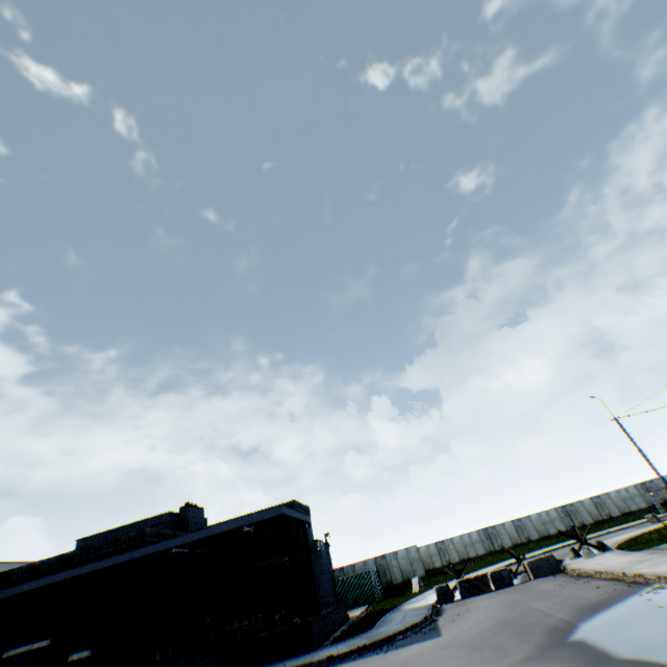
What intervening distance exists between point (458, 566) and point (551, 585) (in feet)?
104

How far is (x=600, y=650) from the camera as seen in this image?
7.02 metres

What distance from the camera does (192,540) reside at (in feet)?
56.9

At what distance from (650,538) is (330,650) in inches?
716

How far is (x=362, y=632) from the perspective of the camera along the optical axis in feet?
54.0

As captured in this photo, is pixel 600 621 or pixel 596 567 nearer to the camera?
pixel 600 621

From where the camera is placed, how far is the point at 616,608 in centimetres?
949

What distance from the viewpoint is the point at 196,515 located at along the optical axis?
81.3ft

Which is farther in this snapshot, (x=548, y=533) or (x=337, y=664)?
(x=548, y=533)

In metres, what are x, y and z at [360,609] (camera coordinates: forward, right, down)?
(27.09, 2.16, 22.39)

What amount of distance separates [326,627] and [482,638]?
35.3 ft

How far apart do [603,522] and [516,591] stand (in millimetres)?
40258

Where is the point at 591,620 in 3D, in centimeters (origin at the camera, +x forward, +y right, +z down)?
(905, 700, 780)

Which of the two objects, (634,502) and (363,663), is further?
(634,502)

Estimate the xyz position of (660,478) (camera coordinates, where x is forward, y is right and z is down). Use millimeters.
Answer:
(25500, 24982, 11116)

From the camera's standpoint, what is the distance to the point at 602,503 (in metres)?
45.1

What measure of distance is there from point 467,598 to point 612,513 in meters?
40.4

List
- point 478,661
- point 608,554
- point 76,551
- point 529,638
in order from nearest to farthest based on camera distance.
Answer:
1. point 478,661
2. point 529,638
3. point 608,554
4. point 76,551

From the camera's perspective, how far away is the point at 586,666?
6512mm

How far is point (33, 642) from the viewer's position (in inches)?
690

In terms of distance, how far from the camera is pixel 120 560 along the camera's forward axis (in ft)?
57.5

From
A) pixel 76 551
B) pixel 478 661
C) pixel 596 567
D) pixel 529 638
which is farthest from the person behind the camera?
pixel 76 551

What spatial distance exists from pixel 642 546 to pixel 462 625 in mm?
12631
